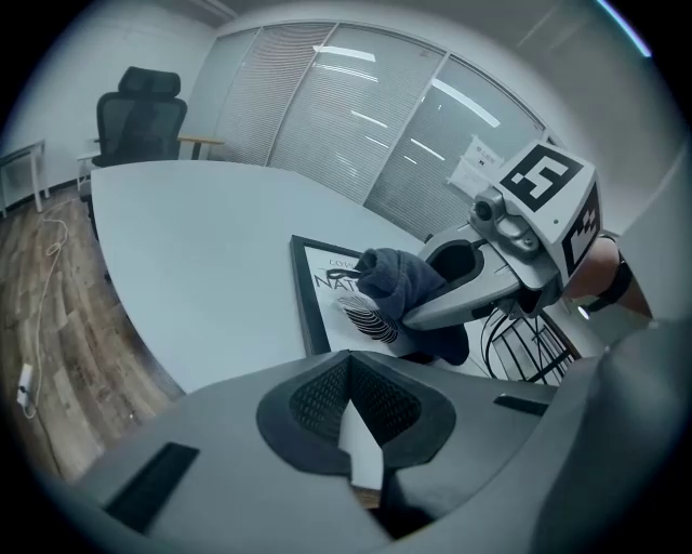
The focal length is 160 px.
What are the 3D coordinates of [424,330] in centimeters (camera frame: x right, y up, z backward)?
(6.7, -5.0, -13.3)

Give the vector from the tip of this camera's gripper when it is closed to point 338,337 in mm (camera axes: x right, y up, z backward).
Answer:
(-17, -2, -28)

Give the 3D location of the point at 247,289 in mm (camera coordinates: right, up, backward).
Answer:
(-92, -14, -134)

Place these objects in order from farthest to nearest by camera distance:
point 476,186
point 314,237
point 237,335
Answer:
point 476,186 > point 314,237 > point 237,335

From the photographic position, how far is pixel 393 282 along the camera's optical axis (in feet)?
0.372

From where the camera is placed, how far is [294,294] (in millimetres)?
157

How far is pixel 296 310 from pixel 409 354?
12.4 cm

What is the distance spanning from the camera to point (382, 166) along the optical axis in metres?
1.280

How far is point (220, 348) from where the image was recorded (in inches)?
3.44

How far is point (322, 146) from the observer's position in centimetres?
129.8

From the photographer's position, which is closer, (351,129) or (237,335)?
(237,335)

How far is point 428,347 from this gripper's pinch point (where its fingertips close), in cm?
7.2

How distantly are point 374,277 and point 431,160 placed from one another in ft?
5.231

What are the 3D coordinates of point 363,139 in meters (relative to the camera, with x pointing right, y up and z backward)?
(0.132, 1.188, -1.202)

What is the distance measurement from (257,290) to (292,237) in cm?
10.9

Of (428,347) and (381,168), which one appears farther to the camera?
(381,168)

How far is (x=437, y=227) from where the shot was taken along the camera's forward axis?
1.397m

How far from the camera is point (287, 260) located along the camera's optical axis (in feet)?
0.637

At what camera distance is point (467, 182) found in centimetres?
115.0

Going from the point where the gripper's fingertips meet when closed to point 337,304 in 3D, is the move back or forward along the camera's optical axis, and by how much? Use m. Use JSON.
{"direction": "forward", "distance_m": 0.061}

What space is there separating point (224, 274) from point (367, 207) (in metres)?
1.516

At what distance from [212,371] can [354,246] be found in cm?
29.6

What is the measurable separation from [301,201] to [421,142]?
4.531 feet

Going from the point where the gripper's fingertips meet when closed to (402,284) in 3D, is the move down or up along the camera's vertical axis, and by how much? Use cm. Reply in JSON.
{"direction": "up", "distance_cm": 4.6}

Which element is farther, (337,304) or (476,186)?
(476,186)

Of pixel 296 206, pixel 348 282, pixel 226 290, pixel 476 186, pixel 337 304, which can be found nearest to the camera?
pixel 226 290

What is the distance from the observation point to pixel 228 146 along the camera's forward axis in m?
1.438
